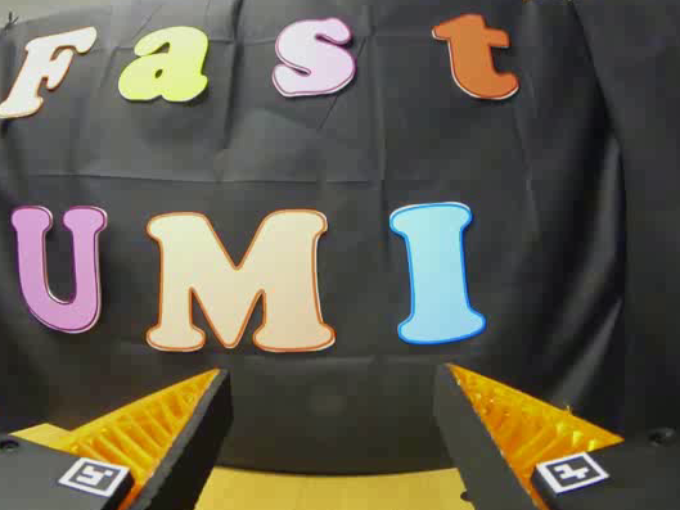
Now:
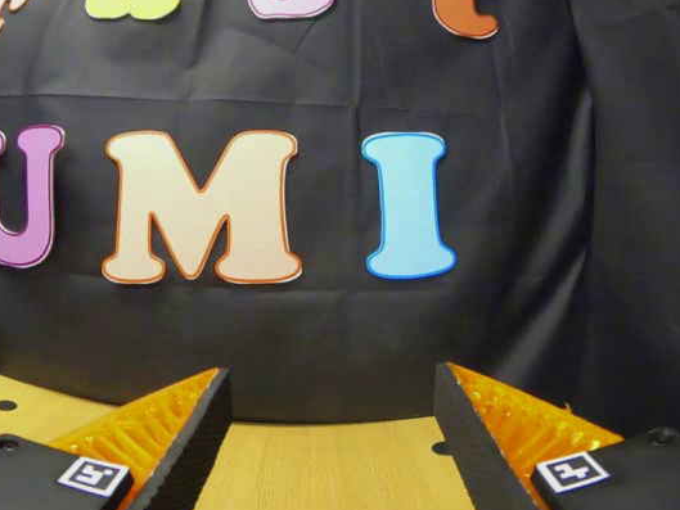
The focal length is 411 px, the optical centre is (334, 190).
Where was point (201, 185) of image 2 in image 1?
[236, 262]
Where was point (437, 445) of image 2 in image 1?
[467, 498]
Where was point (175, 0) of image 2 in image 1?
[203, 81]
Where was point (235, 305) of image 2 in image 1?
[273, 371]
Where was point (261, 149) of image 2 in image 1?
[292, 227]
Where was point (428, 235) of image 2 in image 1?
[457, 302]
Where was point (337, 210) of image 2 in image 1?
[367, 282]
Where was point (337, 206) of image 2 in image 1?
[367, 278]
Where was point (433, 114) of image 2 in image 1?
[459, 183]
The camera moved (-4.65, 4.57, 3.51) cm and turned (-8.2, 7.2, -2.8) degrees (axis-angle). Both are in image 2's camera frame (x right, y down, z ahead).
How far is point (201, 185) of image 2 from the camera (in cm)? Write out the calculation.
Same point in image 1: (236, 262)
Lens distortion: too large to triangulate
Estimated depth ≈ 71.5 cm
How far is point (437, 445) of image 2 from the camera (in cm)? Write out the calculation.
Same point in image 1: (467, 498)
Lens distortion: too large to triangulate
Estimated depth ≈ 60.1 cm
